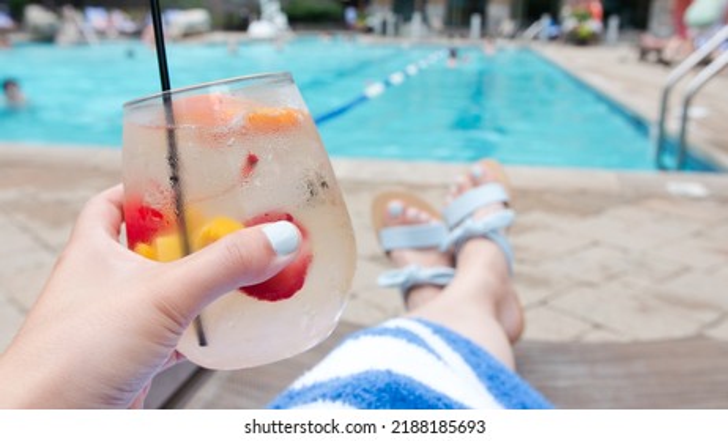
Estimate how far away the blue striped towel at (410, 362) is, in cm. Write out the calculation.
Edges: (269, 405), (552, 405)
Physical span ≈ 18.9 cm
Span in pixels = 552 - 269 = 283 px
Focal length ≈ 770 px
Depth = focal length × physical span / span in pixels = 770 × 18.9 / 283 = 51.4 cm
